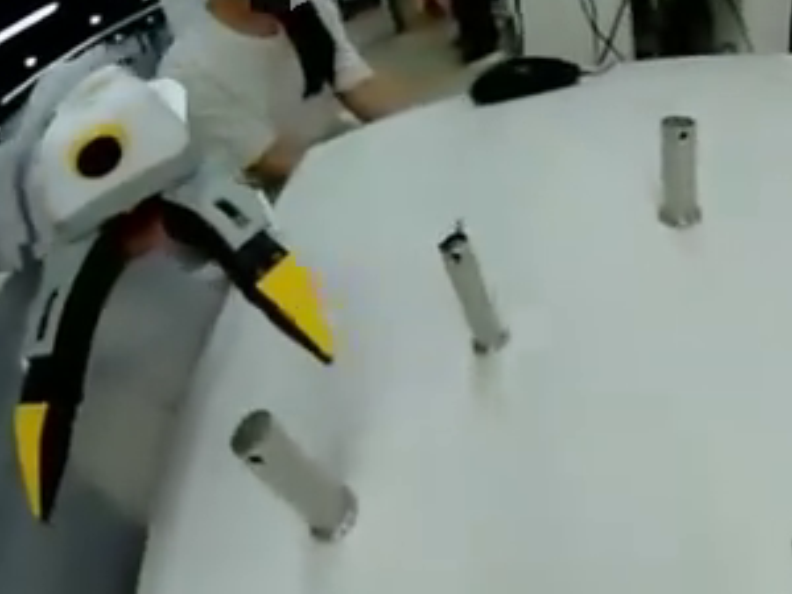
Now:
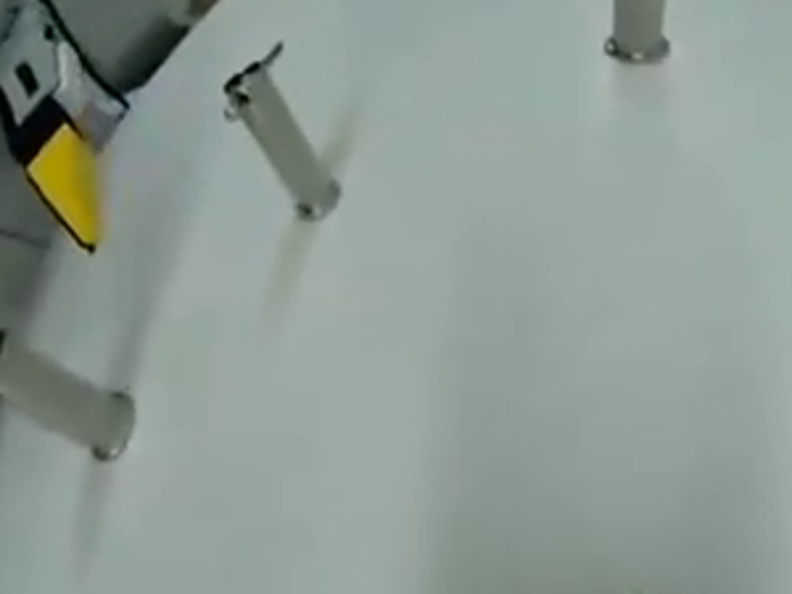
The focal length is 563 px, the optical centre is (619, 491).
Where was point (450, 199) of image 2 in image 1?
[591, 334]
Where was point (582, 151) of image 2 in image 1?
[671, 293]
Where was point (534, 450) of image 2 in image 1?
[700, 472]
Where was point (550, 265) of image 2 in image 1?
[676, 366]
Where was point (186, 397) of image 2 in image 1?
[408, 484]
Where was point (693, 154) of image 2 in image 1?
[743, 282]
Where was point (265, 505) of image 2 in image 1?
[504, 542]
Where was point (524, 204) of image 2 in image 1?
[645, 331]
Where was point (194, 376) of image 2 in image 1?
[412, 469]
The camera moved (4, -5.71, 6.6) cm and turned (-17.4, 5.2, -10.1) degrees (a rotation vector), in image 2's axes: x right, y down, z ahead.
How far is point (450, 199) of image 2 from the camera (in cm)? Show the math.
In image 1: (591, 334)
Lens distortion: too large to triangulate
Depth ≈ 16.0 cm
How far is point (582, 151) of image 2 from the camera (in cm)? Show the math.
In image 1: (671, 293)
Lens distortion: too large to triangulate
Depth ≈ 16.5 cm
